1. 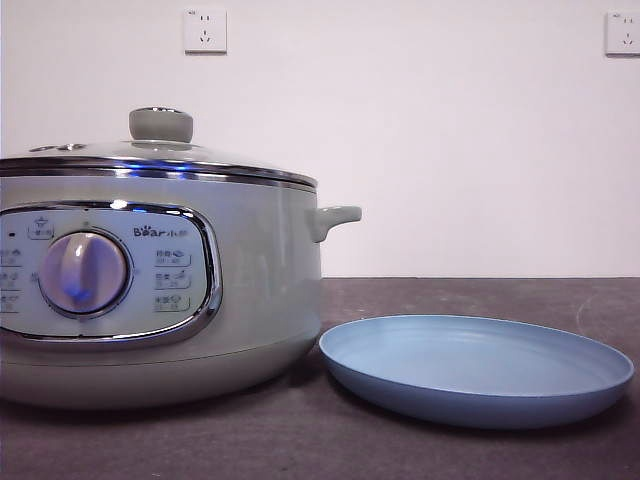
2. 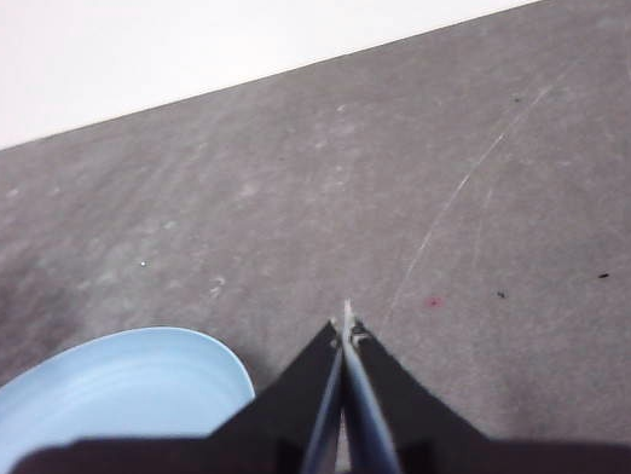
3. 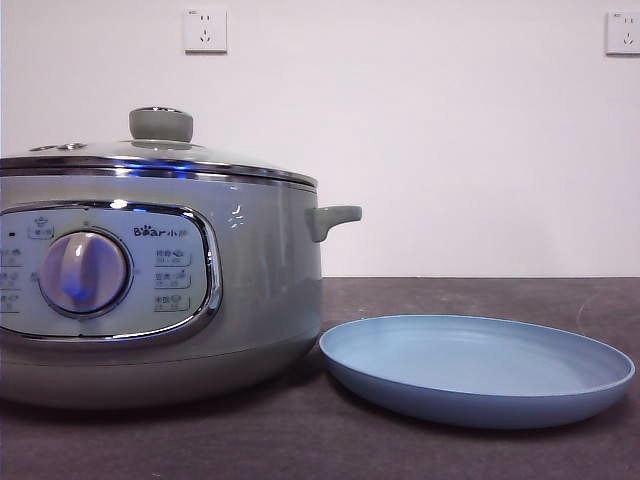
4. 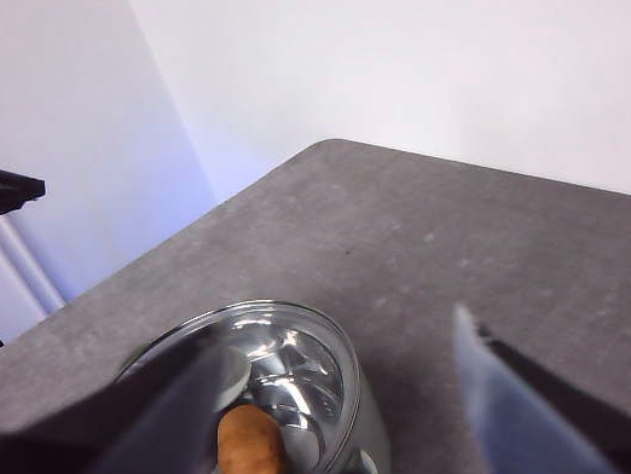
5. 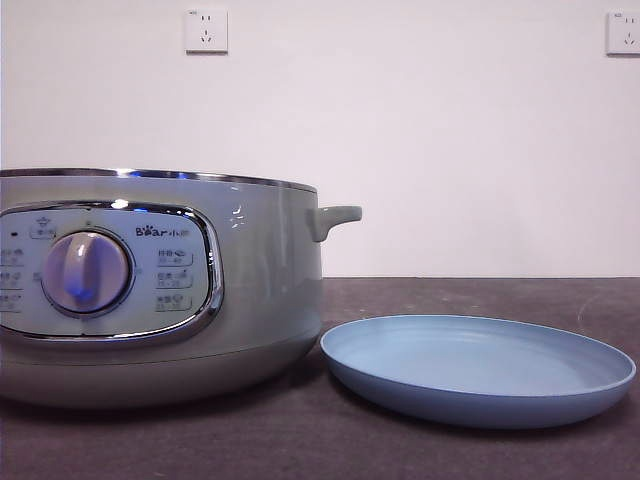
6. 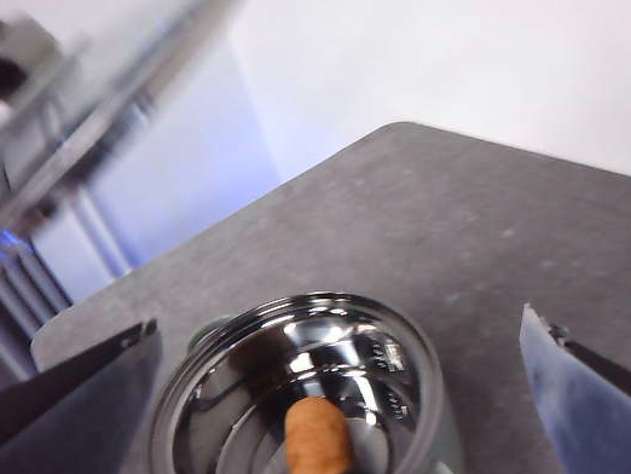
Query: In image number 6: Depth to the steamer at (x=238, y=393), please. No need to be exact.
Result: Looks like 52 centimeters.
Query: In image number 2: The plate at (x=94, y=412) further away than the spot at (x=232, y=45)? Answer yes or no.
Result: no
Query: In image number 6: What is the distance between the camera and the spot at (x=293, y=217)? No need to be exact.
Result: Around 90 centimeters.
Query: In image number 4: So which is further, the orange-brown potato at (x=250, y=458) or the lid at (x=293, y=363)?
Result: The more distant is the lid.
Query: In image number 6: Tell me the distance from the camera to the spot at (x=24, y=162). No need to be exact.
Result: It's 27 centimeters away.
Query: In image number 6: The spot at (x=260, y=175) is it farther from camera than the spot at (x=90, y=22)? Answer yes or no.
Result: yes
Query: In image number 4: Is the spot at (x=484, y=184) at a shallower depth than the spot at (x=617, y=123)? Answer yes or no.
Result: no
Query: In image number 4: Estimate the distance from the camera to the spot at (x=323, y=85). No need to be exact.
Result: I'd say 107 centimeters.
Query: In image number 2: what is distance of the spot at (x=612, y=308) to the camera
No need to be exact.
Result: About 26 centimeters from the camera.
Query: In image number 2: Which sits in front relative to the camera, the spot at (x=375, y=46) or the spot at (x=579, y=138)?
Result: Looks like the spot at (x=579, y=138).
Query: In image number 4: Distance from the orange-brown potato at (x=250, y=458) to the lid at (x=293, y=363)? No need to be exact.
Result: Approximately 11 centimeters.
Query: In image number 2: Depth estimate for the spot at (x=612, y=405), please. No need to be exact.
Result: About 22 centimeters from the camera.
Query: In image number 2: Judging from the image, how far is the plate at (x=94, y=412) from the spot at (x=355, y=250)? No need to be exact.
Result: It comes to 18 centimeters.
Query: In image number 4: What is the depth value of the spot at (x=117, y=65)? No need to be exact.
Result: Looks like 144 centimeters.
